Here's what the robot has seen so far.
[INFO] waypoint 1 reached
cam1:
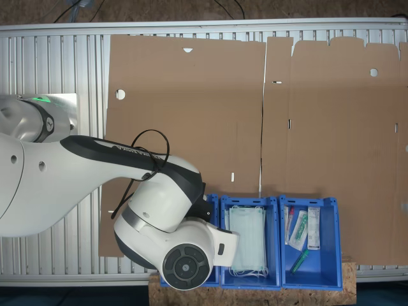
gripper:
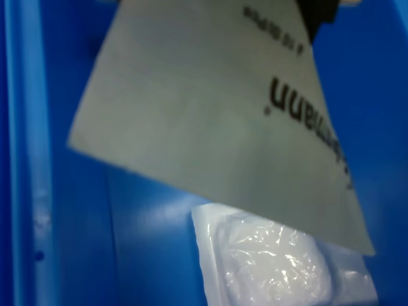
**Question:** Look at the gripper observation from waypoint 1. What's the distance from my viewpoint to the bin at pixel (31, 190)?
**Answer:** about 14.9 centimeters

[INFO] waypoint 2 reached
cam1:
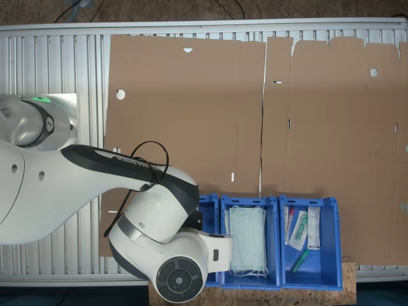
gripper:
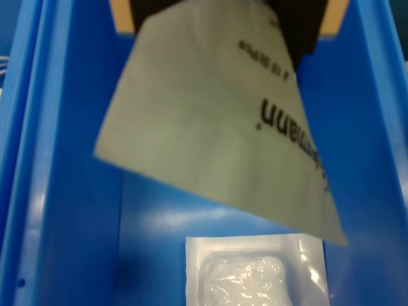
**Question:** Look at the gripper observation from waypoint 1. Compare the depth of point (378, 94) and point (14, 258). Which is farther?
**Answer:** point (378, 94)

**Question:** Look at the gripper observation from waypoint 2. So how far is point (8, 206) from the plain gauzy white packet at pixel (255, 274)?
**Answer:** about 13.2 centimeters

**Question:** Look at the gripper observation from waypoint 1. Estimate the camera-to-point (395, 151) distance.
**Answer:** about 20.1 centimeters

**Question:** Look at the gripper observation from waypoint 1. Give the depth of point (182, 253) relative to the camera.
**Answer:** about 25.8 centimeters

